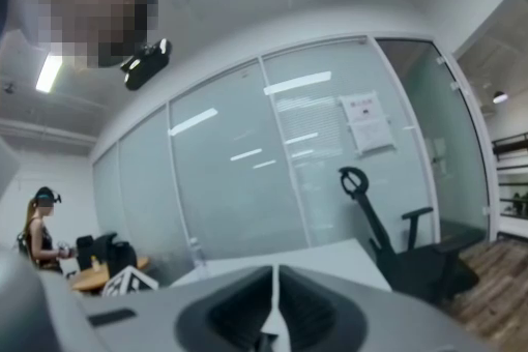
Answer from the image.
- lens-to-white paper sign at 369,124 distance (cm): 104.6
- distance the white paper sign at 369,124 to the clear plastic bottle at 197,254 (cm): 142.6
